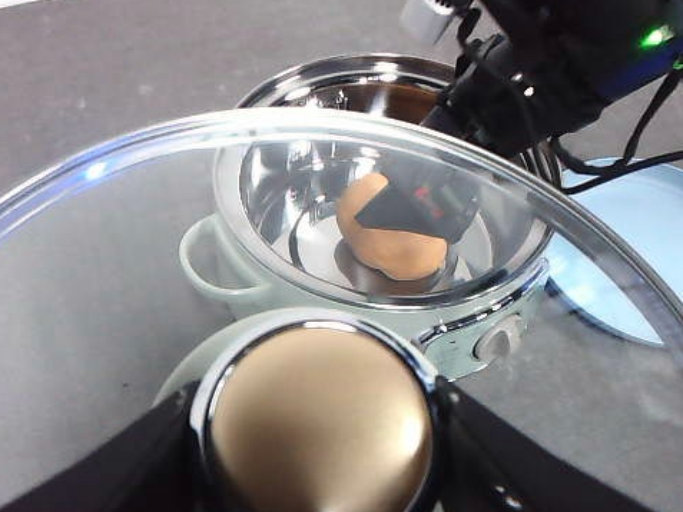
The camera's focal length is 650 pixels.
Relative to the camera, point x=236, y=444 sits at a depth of 0.101 m.
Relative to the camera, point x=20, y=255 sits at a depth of 0.545 m.
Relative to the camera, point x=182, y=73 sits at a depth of 0.703 m.
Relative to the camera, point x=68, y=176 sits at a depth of 0.163 m.
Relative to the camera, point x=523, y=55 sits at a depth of 0.328 m.
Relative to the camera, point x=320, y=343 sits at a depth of 0.111 m.
